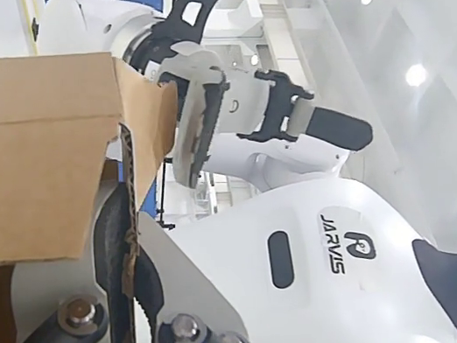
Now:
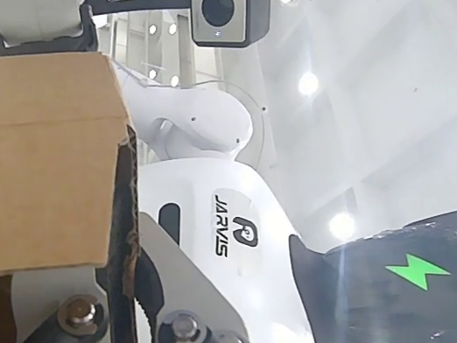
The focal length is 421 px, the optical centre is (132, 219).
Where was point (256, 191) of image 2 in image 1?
[365, 202]
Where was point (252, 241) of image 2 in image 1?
[369, 254]
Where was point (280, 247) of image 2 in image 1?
[404, 254]
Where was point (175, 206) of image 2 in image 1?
[282, 234]
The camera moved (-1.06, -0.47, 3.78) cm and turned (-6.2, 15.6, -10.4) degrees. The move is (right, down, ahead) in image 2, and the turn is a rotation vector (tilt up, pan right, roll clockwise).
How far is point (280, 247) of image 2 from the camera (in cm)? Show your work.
In image 1: (404, 254)
Lens distortion: too large to triangulate
Depth ≈ 46.2 cm
